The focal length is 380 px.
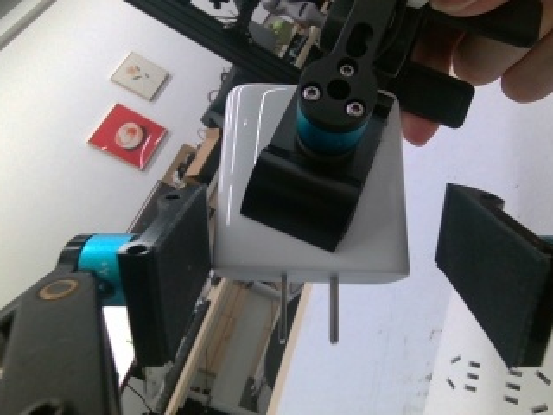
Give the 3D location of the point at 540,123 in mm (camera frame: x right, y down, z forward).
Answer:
(208, -66, 284)

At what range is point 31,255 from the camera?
3141 millimetres

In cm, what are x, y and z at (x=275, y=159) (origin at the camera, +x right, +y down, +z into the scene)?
(0.0, -1.2, 9.8)

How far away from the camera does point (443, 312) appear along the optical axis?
28.6cm

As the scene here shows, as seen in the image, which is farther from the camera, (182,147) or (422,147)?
(182,147)

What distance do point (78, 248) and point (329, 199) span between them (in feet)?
0.194

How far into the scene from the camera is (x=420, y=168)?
0.425 metres

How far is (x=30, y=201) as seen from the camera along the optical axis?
323.7 cm

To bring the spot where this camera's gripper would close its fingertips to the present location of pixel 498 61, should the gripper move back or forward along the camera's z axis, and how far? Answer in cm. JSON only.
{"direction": "forward", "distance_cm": 2.4}

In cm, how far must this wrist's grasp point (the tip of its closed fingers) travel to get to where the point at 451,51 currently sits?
9.7

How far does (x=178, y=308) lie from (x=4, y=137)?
402.1 centimetres

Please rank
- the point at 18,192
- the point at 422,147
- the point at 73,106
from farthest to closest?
the point at 73,106
the point at 18,192
the point at 422,147

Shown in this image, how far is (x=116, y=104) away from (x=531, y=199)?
3.965m

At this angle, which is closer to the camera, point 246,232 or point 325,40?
point 246,232

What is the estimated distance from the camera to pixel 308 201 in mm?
99

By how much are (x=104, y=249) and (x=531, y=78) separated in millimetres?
155

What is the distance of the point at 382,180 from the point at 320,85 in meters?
0.036

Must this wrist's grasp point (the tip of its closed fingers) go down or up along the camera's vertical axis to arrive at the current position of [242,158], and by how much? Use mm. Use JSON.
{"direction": "up", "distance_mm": 21}

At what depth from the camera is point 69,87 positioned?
3.580 metres

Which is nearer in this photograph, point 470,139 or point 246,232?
point 246,232

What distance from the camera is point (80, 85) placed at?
361.4 cm

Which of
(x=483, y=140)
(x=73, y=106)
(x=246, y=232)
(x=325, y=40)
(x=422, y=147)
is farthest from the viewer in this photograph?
(x=73, y=106)

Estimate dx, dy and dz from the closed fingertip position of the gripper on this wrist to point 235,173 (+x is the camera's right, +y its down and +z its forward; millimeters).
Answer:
(-27, -16, 3)

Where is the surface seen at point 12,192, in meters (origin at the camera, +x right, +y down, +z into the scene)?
(-2.210, -0.123, 3.208)

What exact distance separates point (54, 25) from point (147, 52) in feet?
2.837

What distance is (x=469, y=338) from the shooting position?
214 mm

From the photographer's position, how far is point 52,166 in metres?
3.360
